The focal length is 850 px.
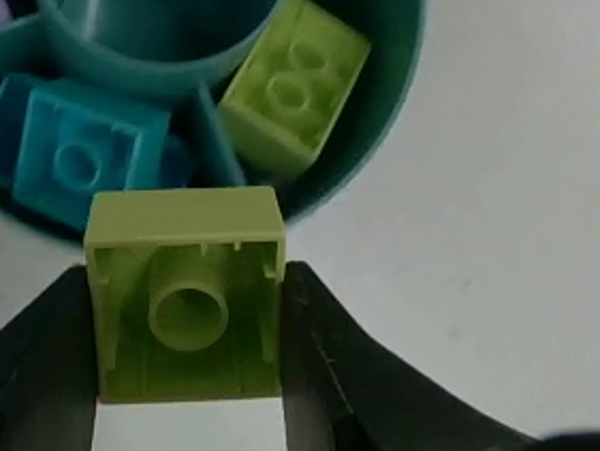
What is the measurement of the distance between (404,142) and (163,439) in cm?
14.3

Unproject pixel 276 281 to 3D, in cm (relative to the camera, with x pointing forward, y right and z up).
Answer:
(13.9, -0.4, -0.9)

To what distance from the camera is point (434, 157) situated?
13.08 inches

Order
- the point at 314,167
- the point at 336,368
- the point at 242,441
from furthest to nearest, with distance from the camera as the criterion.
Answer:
the point at 242,441 → the point at 314,167 → the point at 336,368

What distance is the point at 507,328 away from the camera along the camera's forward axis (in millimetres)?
337

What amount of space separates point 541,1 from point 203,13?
0.148 m

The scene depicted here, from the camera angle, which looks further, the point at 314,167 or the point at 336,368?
the point at 314,167

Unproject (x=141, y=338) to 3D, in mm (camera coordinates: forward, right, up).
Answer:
(145, -27, -19)

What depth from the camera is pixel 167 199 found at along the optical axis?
0.146m

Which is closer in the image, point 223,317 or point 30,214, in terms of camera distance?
point 223,317

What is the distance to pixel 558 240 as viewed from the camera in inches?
13.53

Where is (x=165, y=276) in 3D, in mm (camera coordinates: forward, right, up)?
(138, -22, -8)

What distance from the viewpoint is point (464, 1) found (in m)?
0.339

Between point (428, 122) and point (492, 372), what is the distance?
0.324ft

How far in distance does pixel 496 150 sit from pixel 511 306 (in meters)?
0.061

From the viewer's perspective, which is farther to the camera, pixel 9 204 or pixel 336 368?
pixel 9 204

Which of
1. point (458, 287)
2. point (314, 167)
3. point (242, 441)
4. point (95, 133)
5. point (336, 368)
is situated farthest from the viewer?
point (458, 287)

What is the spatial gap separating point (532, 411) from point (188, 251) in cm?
23.3

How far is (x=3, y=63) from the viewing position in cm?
22.1

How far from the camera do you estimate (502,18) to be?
34.3cm

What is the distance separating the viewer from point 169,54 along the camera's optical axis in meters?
0.281

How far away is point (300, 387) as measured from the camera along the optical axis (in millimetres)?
112

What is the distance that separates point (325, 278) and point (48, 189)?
13.4 centimetres
